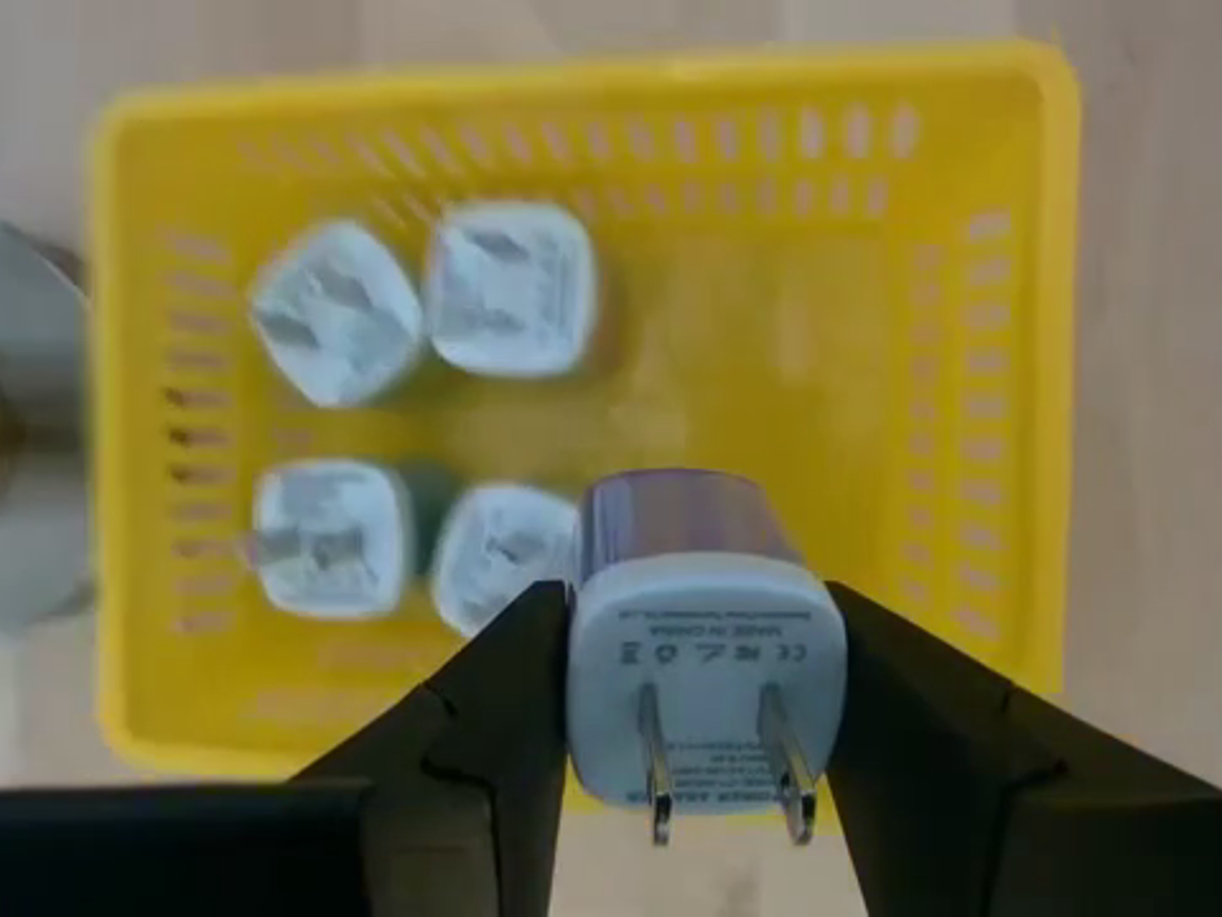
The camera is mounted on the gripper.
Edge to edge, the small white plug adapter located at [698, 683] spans 30 mm.
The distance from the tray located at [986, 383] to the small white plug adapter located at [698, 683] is 71 mm.
